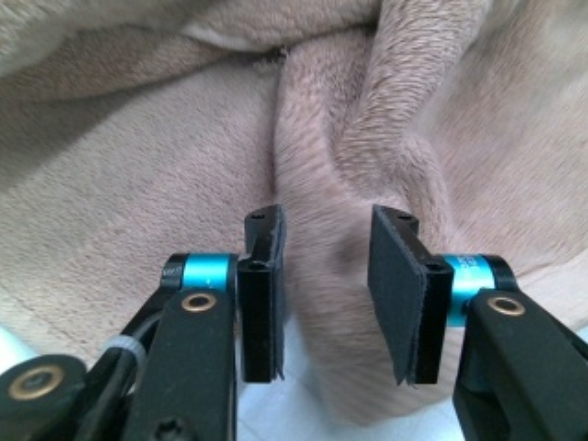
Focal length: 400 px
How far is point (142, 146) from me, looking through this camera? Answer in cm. The depth is 14 centimeters.
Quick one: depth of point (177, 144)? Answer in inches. Estimated at 6 inches.
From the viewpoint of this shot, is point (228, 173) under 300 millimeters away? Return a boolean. true
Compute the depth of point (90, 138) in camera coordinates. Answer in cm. Roughly 14 centimeters.
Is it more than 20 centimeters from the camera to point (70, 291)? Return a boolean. false
